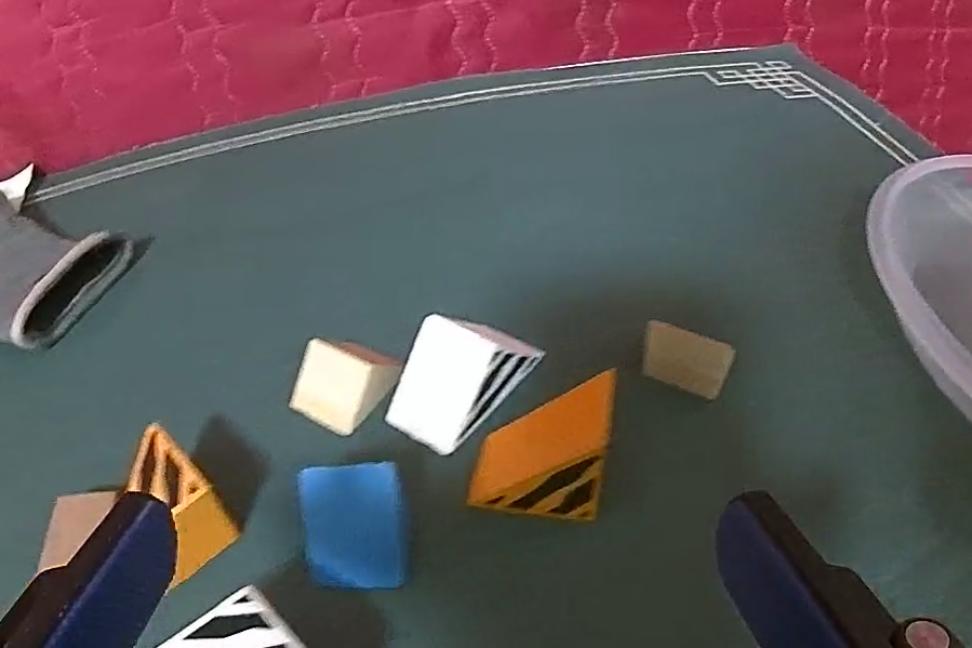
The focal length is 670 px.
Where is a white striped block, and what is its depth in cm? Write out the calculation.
Location: (464, 382)
Edges: (430, 448), (487, 327)
Size in the image = √((487 - 430)² + (448 - 327)²) = 134 px
Real size ≈ 4.7 cm
Distance = focal length × real size / size in the image = 670 × 4.7 / 134 = 23.5 cm
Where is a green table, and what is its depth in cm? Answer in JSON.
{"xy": [556, 214], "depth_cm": 33.1}
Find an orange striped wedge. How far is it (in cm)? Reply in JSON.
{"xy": [545, 458], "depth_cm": 19.0}
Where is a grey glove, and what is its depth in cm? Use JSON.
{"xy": [21, 274], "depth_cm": 32.3}
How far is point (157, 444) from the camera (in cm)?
20.1
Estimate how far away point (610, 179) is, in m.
0.353
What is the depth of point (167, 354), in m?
0.281
